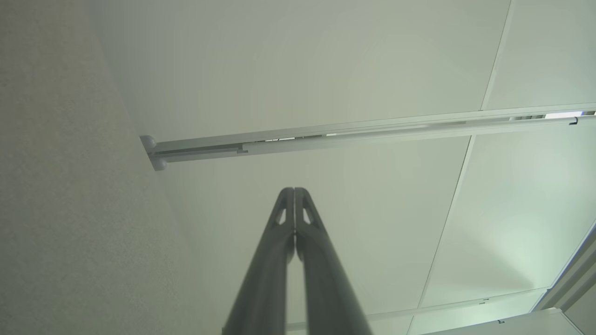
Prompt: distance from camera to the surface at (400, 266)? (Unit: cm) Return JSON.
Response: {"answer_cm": 102.5}

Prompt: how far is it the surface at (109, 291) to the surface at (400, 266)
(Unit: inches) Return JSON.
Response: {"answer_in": 41.8}

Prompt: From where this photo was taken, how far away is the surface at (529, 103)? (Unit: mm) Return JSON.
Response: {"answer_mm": 721}

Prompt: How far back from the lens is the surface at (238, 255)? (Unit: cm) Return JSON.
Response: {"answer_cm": 92.6}

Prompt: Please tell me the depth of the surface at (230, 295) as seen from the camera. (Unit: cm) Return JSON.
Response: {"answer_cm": 103.0}

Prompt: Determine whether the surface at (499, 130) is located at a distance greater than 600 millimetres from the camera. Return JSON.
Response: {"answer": true}

